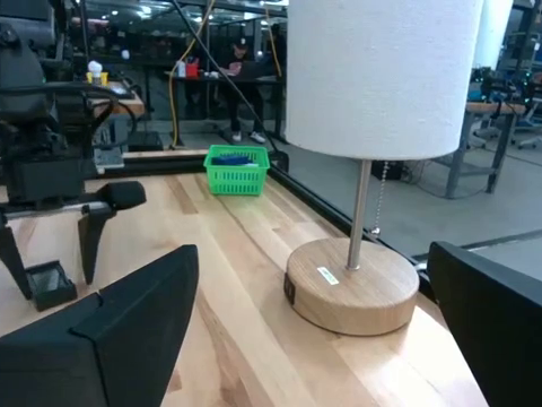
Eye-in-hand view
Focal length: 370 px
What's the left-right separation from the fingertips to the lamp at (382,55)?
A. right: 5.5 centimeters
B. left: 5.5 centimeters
A
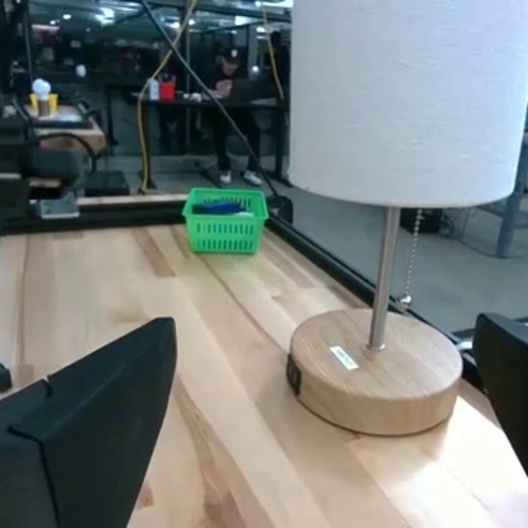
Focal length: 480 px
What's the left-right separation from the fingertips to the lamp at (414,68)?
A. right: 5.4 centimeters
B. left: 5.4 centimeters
A
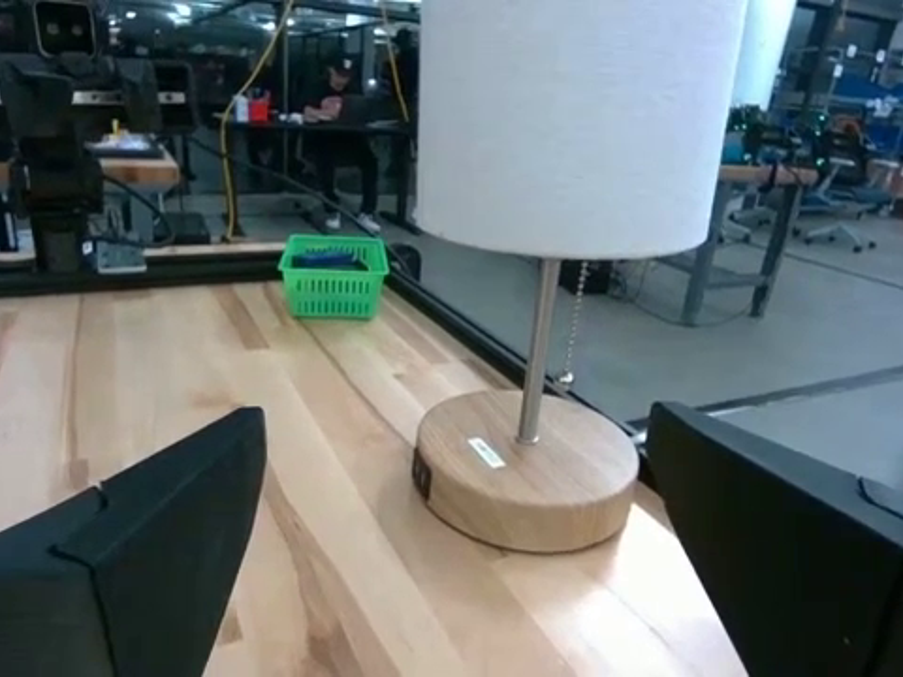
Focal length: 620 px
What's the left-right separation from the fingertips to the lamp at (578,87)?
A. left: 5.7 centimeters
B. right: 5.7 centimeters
B
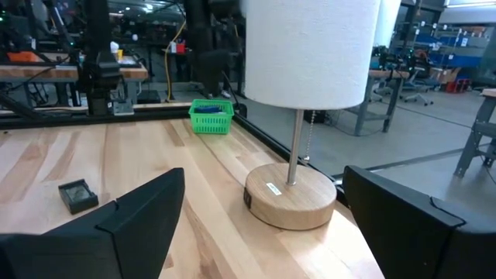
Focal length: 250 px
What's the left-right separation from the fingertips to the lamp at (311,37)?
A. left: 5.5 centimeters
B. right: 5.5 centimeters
B
